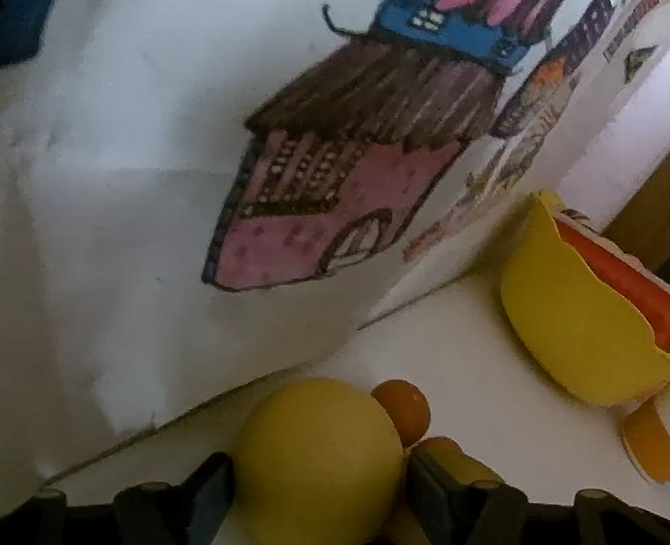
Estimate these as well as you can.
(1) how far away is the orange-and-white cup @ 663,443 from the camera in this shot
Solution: about 344 mm
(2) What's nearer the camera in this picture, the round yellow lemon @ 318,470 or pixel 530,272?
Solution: the round yellow lemon @ 318,470
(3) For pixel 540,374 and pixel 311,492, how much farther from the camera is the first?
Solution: about 251 mm
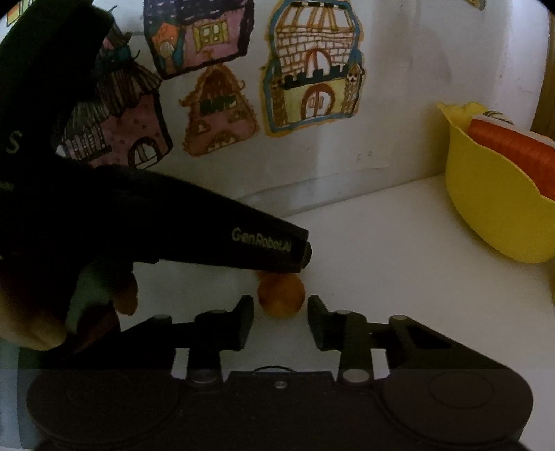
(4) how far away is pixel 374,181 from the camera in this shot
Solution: about 255 mm
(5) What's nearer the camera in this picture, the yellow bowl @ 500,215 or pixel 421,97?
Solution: the yellow bowl @ 500,215
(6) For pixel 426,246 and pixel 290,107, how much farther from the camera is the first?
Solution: about 46 mm
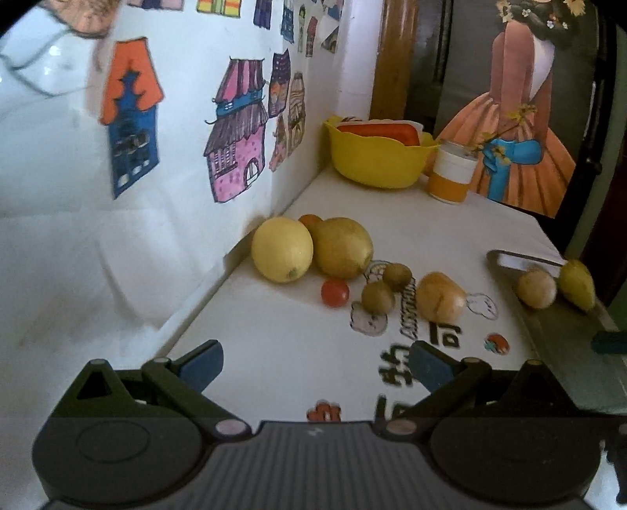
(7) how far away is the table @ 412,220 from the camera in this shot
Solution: about 411 mm
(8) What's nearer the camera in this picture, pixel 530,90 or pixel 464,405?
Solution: pixel 464,405
